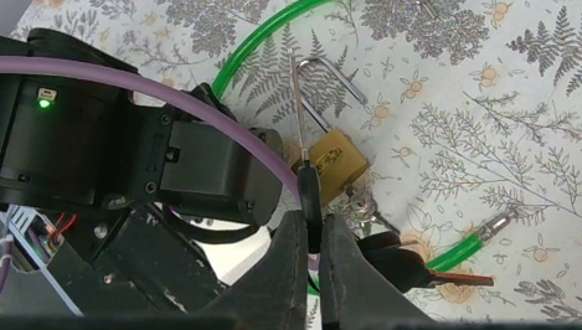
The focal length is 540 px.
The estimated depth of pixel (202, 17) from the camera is 23in.
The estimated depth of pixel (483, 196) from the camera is 16in.
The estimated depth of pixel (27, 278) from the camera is 23in.
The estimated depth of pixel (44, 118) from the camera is 10in.
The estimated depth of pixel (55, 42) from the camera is 10in.
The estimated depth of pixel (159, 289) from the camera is 20in.
